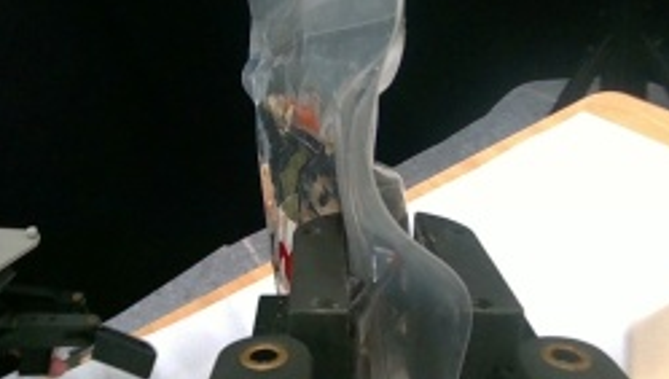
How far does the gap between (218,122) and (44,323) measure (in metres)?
0.866

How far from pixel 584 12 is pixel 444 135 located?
0.439 meters

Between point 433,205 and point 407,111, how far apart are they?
2.947 ft

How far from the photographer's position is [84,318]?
35.6 cm

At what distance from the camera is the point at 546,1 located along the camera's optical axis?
1.365m

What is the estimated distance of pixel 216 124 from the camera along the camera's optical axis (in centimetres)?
117.7

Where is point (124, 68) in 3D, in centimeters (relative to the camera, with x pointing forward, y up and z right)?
(105.6, 21.5, -37.5)

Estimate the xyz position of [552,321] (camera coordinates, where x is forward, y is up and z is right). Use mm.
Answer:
(355, -82, 134)

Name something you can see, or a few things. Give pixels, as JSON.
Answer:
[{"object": "clear bag", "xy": [353, 178]}]

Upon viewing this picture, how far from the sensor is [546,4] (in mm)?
1371

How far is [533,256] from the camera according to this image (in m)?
0.405

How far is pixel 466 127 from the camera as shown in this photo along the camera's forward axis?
4.797ft

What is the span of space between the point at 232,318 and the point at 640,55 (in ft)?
4.230

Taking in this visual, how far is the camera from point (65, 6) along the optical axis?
3.198ft

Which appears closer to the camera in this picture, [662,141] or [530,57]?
[662,141]

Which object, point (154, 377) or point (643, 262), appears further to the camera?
point (154, 377)

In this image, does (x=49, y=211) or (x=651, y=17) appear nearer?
(x=49, y=211)

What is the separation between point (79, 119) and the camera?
3.499 feet
